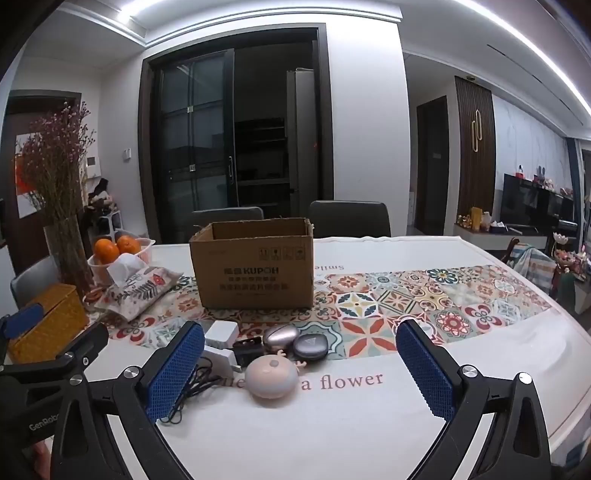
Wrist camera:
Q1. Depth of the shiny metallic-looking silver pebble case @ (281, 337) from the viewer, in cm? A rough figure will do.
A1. 33

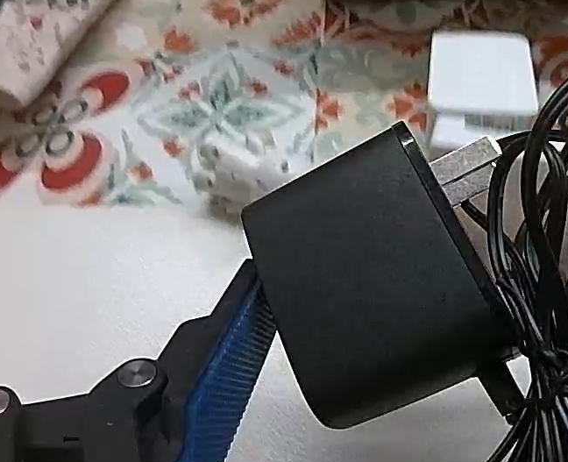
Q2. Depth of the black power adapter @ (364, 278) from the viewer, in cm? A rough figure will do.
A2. 10

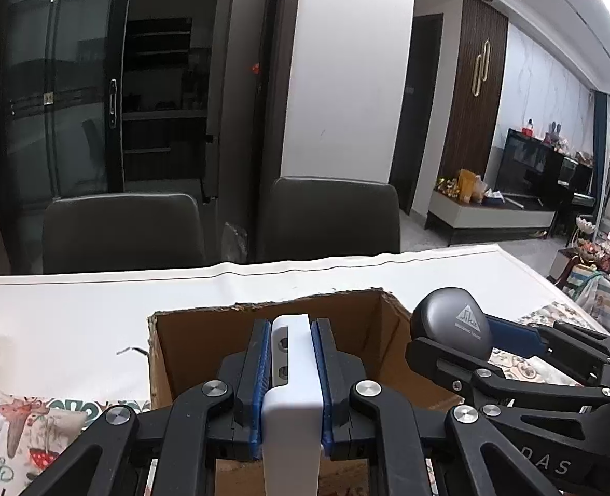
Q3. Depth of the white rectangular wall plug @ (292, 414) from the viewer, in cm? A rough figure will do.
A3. 7

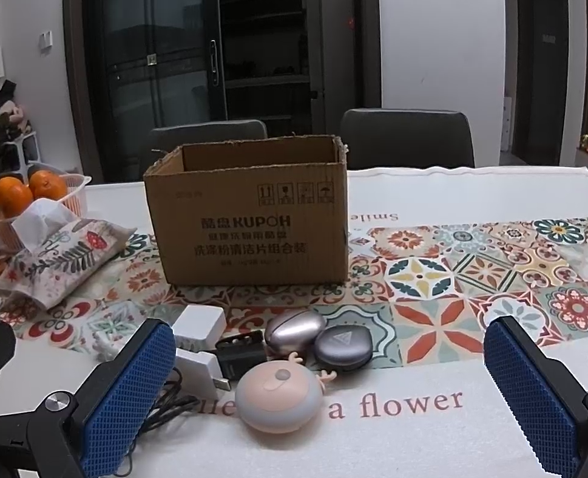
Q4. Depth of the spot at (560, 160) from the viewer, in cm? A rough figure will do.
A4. 245

